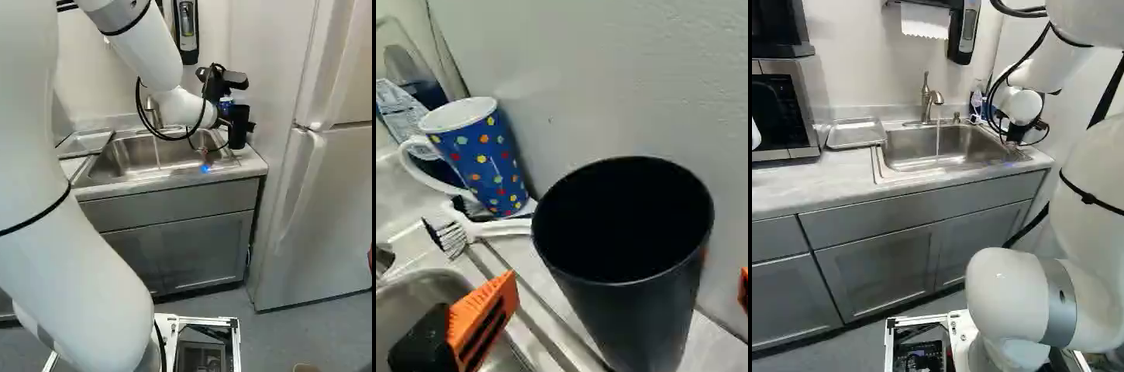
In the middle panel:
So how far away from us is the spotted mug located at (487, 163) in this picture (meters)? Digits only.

0.368

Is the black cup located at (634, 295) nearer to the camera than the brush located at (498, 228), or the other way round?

black cup

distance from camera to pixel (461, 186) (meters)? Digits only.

0.435

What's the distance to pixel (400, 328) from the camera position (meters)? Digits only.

0.389

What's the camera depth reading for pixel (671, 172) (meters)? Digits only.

0.148

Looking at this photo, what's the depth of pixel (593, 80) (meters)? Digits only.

0.205

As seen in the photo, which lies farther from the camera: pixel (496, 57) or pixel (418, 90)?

pixel (418, 90)

